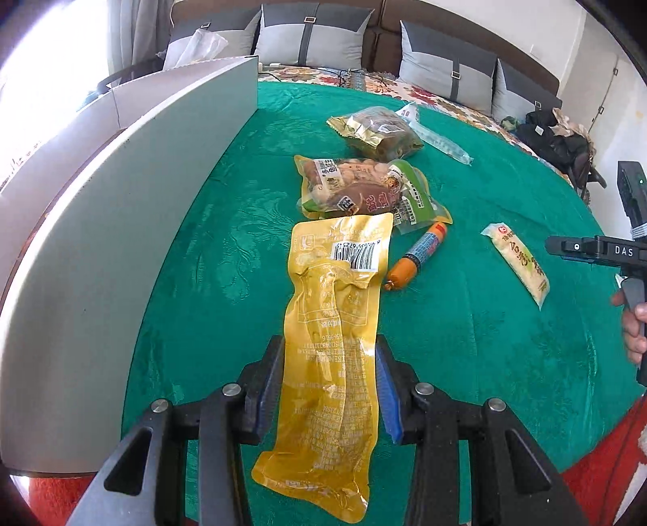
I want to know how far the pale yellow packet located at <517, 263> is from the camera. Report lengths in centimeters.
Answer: 19.9
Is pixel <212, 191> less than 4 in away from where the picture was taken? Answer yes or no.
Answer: no
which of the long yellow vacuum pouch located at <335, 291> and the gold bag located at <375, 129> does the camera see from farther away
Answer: gold bag
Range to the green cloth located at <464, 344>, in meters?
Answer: 0.160
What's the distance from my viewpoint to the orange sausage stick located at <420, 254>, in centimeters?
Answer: 18.2
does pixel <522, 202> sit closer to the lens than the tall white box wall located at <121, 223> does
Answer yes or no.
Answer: no
